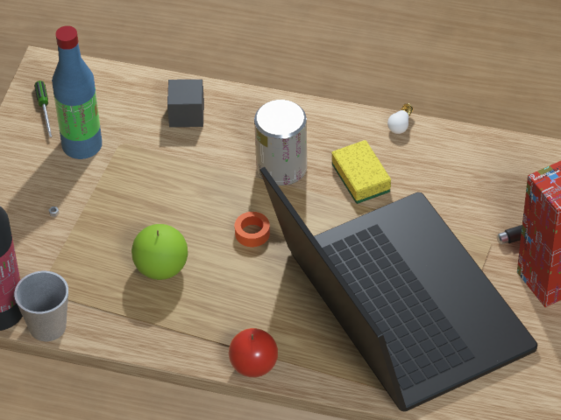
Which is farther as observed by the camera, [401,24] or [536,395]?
[401,24]

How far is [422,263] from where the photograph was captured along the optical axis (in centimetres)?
284.1

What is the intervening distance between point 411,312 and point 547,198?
0.861ft

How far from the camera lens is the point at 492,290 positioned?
2.808 metres

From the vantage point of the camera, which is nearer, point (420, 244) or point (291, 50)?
point (420, 244)

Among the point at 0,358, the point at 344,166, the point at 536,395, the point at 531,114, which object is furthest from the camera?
the point at 531,114

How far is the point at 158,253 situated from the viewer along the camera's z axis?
279.5 centimetres

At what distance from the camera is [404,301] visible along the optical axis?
2800mm

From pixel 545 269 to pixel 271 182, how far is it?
392 mm

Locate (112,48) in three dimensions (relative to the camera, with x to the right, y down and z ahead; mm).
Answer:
(-354, -341, 4310)

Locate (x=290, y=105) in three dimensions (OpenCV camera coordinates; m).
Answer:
(0.014, -0.149, 2.905)

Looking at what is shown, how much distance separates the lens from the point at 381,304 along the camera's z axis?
279.6 centimetres

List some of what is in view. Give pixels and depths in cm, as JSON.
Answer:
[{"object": "can", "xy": [281, 141], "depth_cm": 287.5}, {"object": "laptop", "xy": [407, 297], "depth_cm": 280.4}]

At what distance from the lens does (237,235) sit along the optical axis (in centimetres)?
287.8

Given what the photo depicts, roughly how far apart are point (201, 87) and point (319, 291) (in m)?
0.398

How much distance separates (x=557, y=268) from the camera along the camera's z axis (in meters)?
2.748

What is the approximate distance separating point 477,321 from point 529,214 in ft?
0.541

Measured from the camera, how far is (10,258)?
8.892 feet
